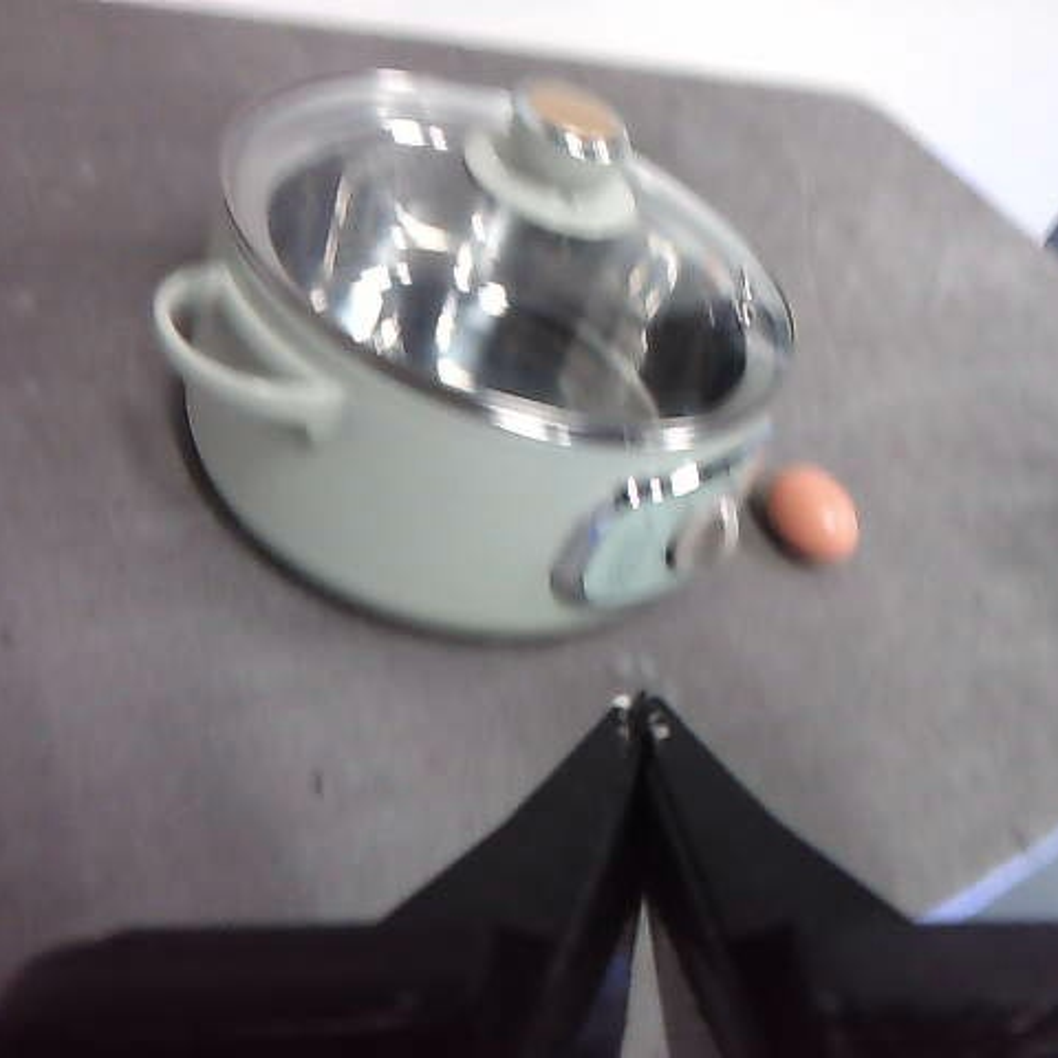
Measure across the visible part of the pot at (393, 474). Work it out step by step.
Real size ~ 21.6 cm
Opposite edges: (385, 618), (546, 81)
Size in pixels = sqrt((546 - 385)**2 + (618 - 81)**2) = 561 px
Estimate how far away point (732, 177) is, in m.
0.877
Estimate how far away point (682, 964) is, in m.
0.094
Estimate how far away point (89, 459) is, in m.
0.424
